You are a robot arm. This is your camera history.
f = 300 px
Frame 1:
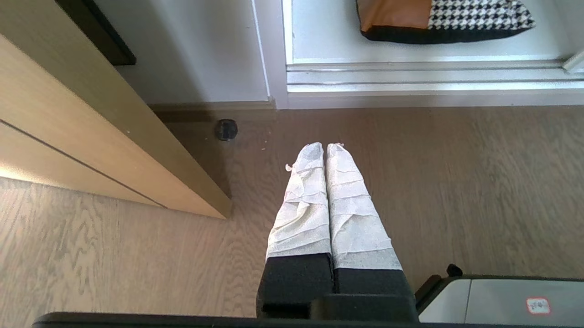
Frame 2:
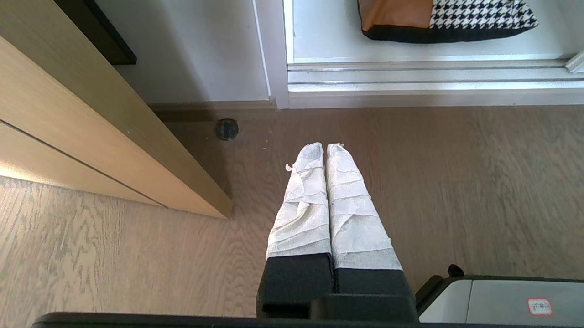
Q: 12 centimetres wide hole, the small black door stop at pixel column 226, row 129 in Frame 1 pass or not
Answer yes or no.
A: yes
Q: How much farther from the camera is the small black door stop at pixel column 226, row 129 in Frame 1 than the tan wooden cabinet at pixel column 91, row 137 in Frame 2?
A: 49.7 centimetres
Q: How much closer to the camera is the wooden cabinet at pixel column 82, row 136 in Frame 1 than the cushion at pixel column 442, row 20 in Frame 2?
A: 40.5 centimetres
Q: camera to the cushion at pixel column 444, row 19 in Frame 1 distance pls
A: about 72.2 centimetres
